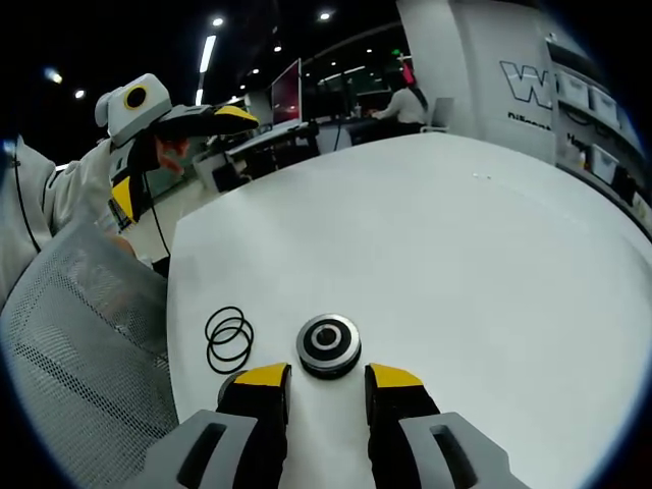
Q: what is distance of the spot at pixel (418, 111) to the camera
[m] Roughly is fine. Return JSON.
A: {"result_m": 1.62}
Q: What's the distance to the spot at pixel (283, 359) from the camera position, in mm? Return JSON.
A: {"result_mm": 144}
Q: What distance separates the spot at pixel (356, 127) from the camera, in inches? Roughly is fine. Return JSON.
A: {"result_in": 69}
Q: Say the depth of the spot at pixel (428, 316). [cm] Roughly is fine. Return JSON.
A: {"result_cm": 15}
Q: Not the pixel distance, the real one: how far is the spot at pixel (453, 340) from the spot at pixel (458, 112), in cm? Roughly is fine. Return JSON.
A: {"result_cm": 233}
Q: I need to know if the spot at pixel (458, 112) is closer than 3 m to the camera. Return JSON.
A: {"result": true}
